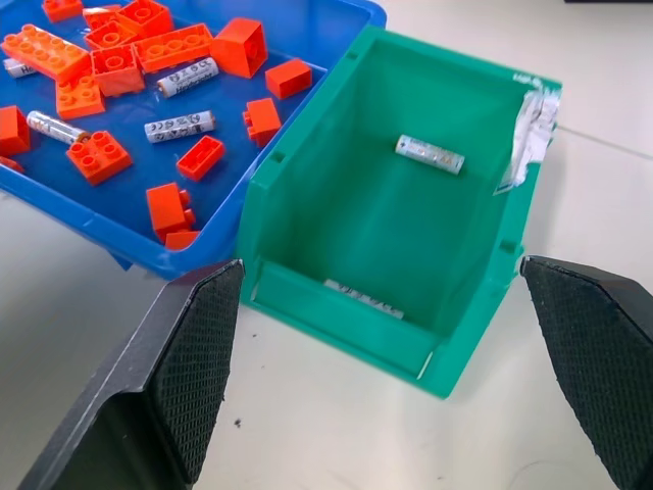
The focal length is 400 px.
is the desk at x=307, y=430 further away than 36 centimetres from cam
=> No.
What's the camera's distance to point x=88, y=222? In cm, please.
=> Point x=88, y=222 sits about 18.7 centimetres away.
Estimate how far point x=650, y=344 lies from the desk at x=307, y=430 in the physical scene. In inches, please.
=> ~6.6 inches
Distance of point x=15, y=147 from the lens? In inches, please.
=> Somewhere near 10.4 inches.
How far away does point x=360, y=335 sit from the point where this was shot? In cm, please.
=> Around 20.3 centimetres.
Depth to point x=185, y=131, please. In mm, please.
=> The camera is 280 millimetres from point x=185, y=131.
